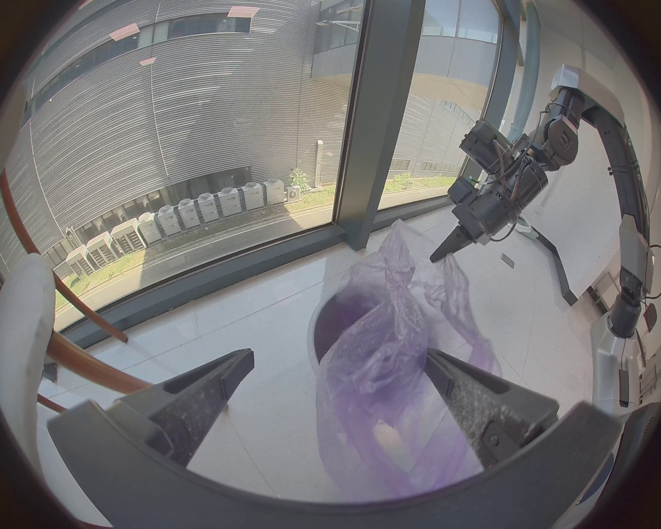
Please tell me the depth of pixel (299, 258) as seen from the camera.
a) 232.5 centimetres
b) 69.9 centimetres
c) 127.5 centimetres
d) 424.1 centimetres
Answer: b) 69.9 centimetres
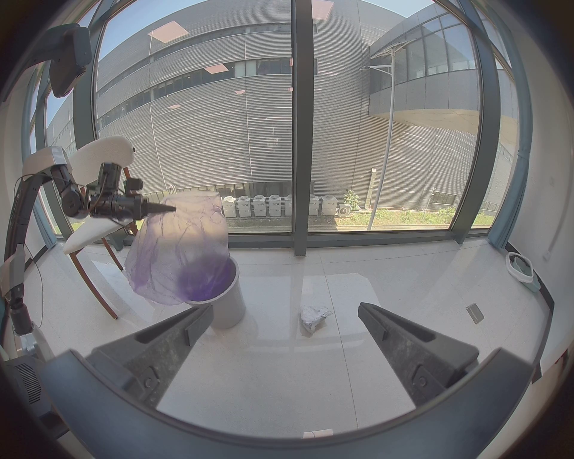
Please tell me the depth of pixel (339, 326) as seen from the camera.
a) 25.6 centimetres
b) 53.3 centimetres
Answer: b) 53.3 centimetres
